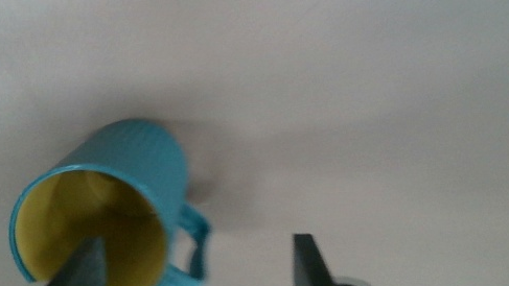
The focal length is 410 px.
**How far forward until the jaws are level with the cup @ 116,189?
A) 58 mm B) 82 mm C) 41 mm D) 116 mm**
D) 116 mm

**How far forward until the jaws are level with the handle @ 179,285?
A) 57 mm B) 93 mm**
A) 57 mm

**Would you say the handle @ 179,285 is left or right of the gripper?
A) right B) left**
B) left

**Find how much the handle @ 179,285 is above or below the end effector axis, per the wrist camera.
A) 50 mm down B) 50 mm up**
A) 50 mm down

